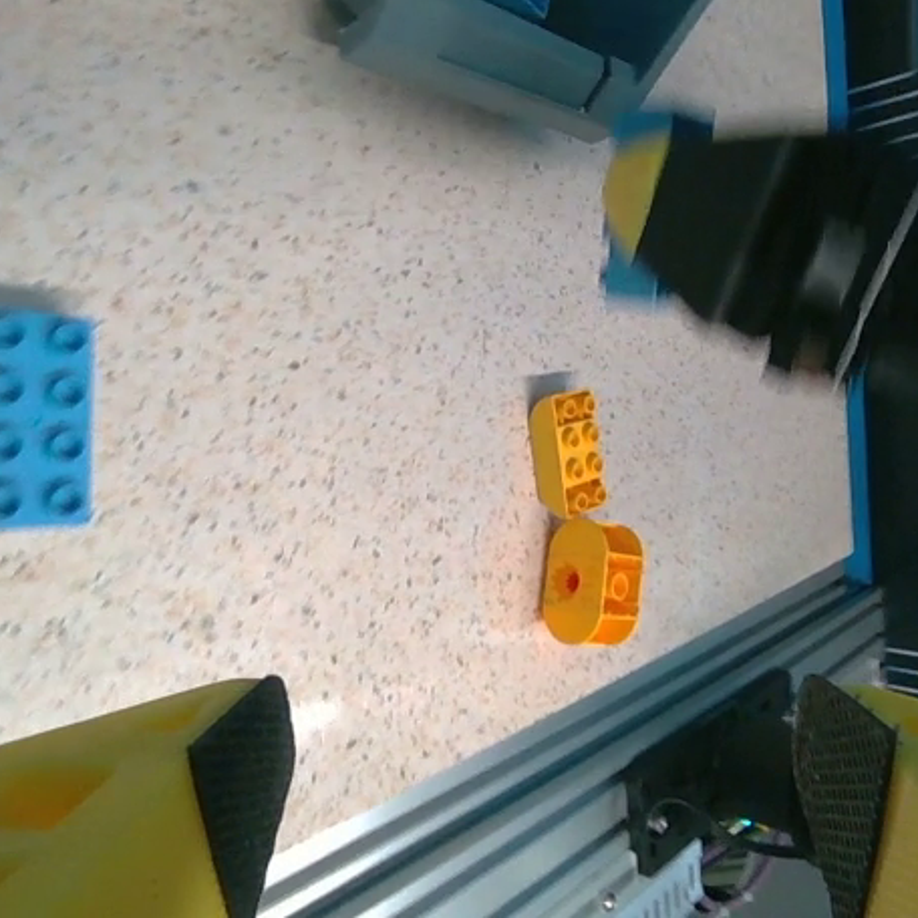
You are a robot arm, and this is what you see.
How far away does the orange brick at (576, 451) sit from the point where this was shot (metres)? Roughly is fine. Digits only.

0.40

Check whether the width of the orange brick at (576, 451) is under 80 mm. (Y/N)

Y

